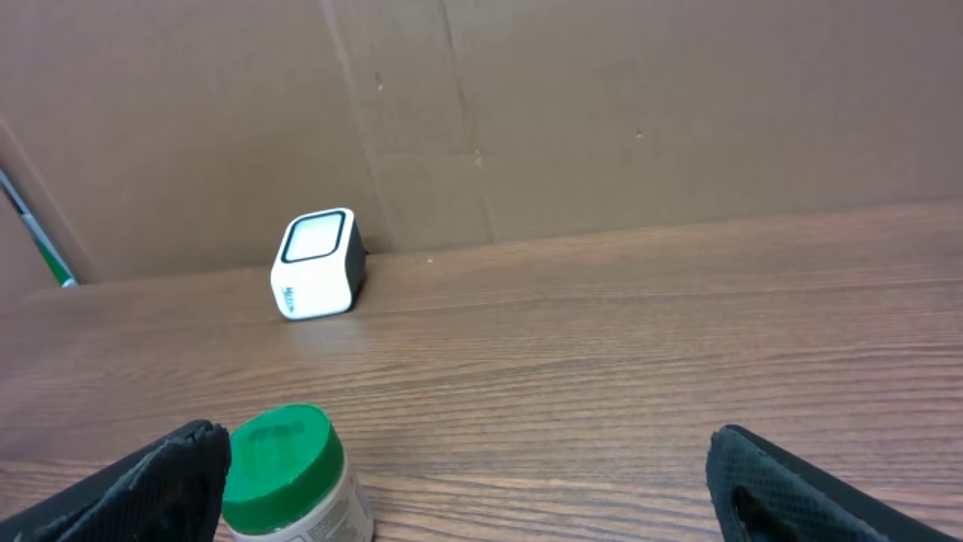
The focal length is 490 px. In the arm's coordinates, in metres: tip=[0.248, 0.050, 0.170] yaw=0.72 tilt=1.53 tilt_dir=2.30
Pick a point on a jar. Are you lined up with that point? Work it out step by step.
Jar: pixel (295, 502)
Going straight down, the gripper lands: below the image
Gap right in the image ≈ -0.114 m
Gap up in the image ≈ 0.089 m
Image right, in the arm's axes = (cos(yaw), sin(yaw)) = (cos(0.72), sin(0.72)) = (0.752, 0.659)
Image up, in the arm's axes = (-sin(yaw), cos(yaw)) = (-0.659, 0.752)
Move = gap right · image right + gap up · image up = -0.114 · (0.752, 0.659) + 0.089 · (-0.659, 0.752) = (-0.144, -0.008) m
New position = tip + move = (0.248, 0.050) + (-0.144, -0.008) = (0.104, 0.042) m
Distance to move = √((-0.144)² + (-0.008)²) = 0.144 m
Lined up (within 0.02 m)? 0.144 ≥ 0.02, so no
